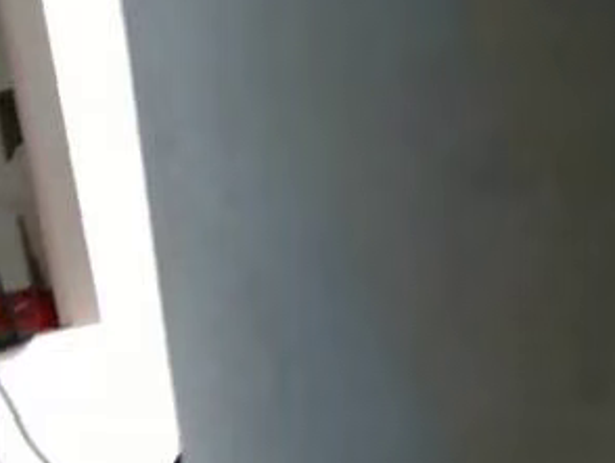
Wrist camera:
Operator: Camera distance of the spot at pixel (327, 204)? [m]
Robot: About 0.050 m
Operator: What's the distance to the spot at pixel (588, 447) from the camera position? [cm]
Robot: About 4.8 cm
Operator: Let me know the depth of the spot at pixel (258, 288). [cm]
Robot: About 5.3 cm
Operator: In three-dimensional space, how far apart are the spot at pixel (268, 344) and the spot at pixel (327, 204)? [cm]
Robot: About 1.0 cm
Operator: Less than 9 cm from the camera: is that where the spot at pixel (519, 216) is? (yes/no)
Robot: Yes
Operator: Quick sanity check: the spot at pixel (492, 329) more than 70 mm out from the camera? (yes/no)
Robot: No
